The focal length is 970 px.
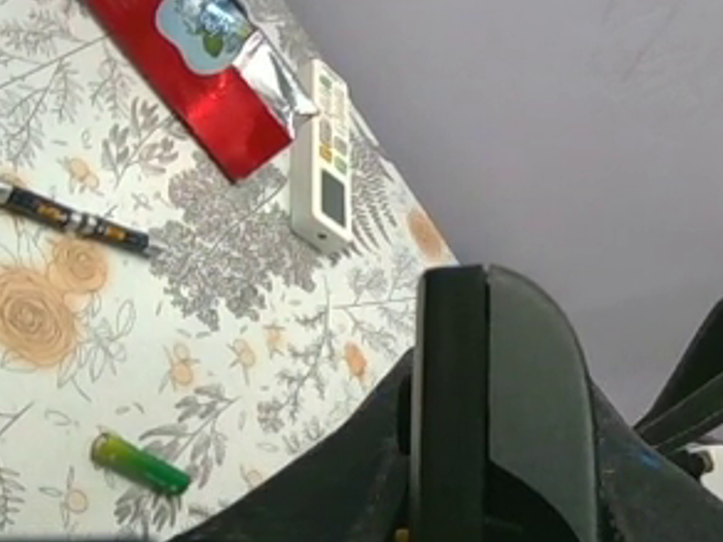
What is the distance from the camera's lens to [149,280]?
0.474m

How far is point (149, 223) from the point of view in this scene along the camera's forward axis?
493 mm

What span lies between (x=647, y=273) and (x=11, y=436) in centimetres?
52.8

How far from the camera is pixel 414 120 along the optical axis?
76.9 cm

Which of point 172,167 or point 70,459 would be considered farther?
point 172,167

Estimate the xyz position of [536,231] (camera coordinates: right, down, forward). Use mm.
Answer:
(142, -32, 776)

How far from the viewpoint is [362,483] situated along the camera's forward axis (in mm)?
93

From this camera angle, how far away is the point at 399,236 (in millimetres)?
694

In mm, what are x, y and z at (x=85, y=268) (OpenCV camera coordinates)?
(-119, -1, 446)

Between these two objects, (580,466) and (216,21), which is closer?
(580,466)

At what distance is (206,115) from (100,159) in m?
0.081

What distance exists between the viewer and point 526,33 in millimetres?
716

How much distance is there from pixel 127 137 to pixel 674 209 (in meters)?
0.425

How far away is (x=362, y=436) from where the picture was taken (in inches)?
4.19

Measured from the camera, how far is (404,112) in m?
0.769

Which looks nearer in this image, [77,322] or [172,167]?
[77,322]

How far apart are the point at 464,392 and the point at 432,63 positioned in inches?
27.31

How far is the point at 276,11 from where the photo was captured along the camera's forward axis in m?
0.698

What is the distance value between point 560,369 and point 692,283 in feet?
2.364

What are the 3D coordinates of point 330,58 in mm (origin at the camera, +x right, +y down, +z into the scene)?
(-22, -167, 771)

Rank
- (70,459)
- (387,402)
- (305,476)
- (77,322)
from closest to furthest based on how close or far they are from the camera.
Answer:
(305,476), (387,402), (70,459), (77,322)

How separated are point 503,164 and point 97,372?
1.384 ft

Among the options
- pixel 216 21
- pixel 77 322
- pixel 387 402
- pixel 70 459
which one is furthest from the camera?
pixel 216 21
